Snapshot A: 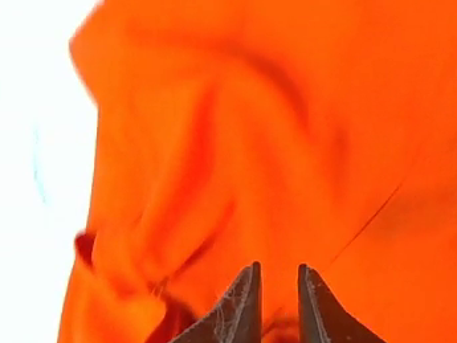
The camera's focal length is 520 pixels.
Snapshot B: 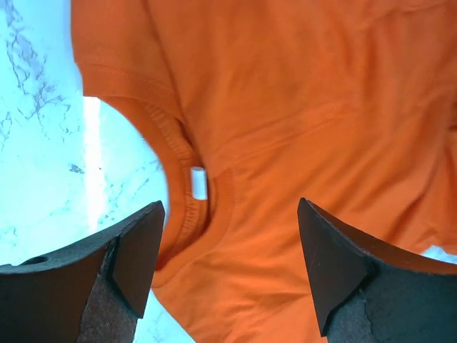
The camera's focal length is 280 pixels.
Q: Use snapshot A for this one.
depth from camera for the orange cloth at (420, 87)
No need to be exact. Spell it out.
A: Sixteen centimetres
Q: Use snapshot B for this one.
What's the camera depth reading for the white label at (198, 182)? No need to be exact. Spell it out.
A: Twenty-three centimetres
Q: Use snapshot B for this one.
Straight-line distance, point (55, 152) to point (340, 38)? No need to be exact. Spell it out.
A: Twenty-four centimetres
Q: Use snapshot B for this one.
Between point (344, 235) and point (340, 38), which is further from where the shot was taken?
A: Point (340, 38)
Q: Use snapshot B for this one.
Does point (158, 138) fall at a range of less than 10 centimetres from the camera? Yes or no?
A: No
